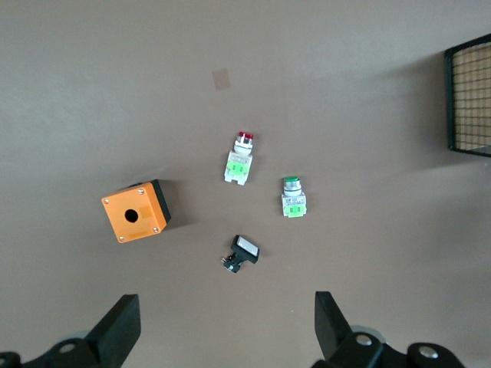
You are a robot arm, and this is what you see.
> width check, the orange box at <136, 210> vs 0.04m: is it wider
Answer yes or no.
Yes
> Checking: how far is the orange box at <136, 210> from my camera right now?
0.453m
